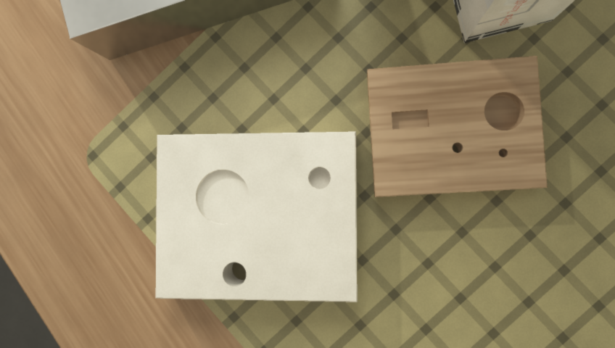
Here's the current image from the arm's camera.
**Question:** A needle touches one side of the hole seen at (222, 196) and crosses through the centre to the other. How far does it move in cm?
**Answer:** 2.8

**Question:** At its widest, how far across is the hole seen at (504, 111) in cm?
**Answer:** 2.0

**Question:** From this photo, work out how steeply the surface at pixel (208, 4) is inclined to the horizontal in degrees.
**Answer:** 90

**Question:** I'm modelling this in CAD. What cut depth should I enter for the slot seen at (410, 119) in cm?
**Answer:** 0.3

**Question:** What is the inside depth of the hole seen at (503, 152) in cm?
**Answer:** 0.8

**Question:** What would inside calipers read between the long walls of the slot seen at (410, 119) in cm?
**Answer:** 0.9

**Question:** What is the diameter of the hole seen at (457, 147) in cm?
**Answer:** 0.5

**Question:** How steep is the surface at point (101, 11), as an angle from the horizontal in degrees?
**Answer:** 0

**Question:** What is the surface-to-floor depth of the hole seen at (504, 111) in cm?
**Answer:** 1.0

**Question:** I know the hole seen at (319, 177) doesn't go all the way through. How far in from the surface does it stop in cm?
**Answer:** 0.6

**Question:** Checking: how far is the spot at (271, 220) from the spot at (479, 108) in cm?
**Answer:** 12.0

